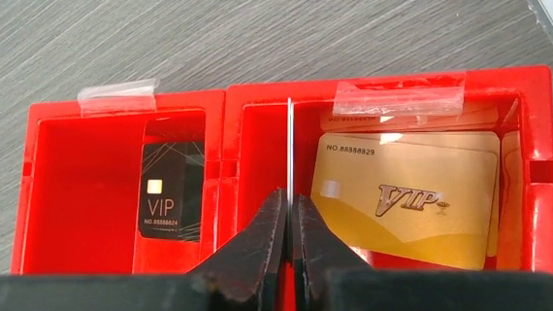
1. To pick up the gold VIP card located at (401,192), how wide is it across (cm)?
5.6 centimetres
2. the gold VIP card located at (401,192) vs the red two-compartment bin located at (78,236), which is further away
the red two-compartment bin
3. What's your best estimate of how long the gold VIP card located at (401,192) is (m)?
0.085 metres
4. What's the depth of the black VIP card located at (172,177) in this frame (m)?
0.260 metres
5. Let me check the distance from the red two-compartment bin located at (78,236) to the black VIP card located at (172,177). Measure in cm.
6.2 centimetres
